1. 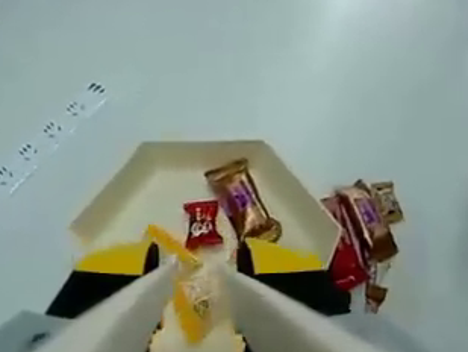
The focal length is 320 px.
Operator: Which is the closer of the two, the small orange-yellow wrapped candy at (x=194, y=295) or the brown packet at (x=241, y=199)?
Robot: small orange-yellow wrapped candy
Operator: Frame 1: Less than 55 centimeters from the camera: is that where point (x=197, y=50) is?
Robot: yes
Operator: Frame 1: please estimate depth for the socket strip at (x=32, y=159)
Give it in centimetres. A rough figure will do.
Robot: 31
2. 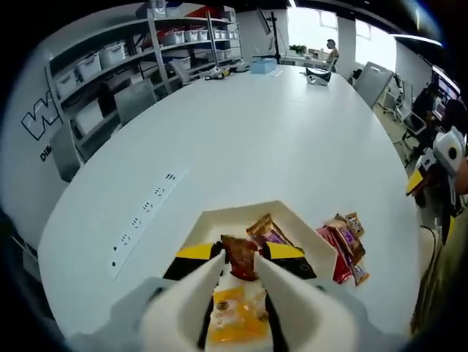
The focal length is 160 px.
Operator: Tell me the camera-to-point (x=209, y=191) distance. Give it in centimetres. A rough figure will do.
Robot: 28
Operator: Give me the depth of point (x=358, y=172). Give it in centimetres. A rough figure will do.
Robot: 26
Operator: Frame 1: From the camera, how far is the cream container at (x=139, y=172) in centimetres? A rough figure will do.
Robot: 29
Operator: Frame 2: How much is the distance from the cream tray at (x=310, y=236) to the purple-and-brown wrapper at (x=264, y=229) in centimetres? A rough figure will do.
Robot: 6
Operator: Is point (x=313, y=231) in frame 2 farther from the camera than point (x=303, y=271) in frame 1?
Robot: yes
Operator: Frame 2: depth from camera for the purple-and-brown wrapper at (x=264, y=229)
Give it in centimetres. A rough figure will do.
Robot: 20
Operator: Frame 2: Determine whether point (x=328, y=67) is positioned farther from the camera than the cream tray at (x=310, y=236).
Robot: yes
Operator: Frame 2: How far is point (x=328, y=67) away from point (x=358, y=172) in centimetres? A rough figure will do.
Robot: 315
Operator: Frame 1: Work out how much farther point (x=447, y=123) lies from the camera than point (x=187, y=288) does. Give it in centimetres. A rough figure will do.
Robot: 13
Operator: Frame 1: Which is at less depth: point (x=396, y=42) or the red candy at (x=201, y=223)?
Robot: red candy at (x=201, y=223)
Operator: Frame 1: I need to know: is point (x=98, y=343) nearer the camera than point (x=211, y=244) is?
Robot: yes
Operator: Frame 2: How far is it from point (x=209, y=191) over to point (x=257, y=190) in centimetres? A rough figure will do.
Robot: 8
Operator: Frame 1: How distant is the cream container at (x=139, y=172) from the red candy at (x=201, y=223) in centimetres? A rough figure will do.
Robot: 8
